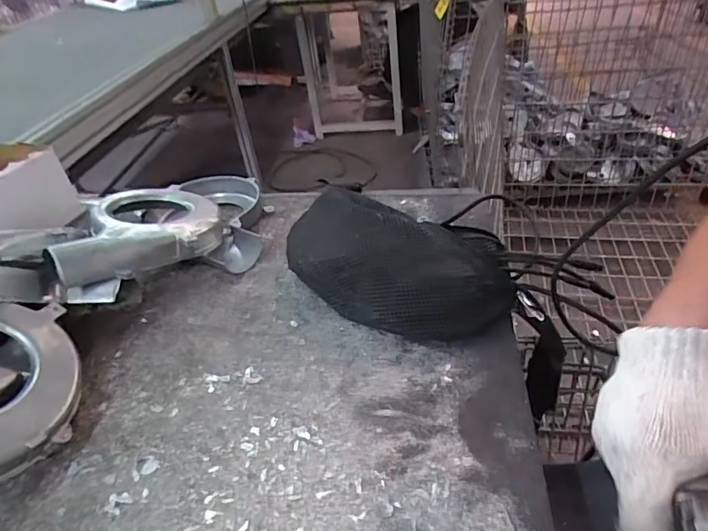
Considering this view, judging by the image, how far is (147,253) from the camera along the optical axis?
20.50 inches

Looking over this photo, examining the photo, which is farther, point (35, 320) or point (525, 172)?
point (525, 172)

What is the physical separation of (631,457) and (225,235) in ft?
1.616

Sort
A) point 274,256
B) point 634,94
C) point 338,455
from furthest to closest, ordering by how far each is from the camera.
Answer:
point 634,94, point 274,256, point 338,455

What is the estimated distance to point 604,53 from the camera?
5.313ft

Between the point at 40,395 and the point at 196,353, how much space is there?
122 mm

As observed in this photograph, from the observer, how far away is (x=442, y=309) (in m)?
0.448

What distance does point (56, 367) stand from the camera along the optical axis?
42.4 cm

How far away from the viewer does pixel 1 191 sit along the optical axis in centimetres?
60.5

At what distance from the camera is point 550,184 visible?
166.1 cm

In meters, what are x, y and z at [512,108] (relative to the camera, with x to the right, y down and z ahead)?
(0.543, -0.535, 1.603)

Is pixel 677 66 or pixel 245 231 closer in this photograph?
pixel 245 231

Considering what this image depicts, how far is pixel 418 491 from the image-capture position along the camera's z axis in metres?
0.345

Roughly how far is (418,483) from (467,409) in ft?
0.248

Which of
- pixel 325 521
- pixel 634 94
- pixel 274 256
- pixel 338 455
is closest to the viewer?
pixel 325 521

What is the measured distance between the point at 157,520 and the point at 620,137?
66.46 inches

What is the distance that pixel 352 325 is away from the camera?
485mm

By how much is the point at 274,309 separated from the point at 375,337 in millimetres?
119

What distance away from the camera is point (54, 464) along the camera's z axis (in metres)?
0.403

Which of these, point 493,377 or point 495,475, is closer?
point 495,475

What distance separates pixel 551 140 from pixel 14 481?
5.544 feet

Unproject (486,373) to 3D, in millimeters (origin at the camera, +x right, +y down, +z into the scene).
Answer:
(118, 96, 420)

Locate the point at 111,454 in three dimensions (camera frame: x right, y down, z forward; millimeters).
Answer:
(-190, 150, 404)
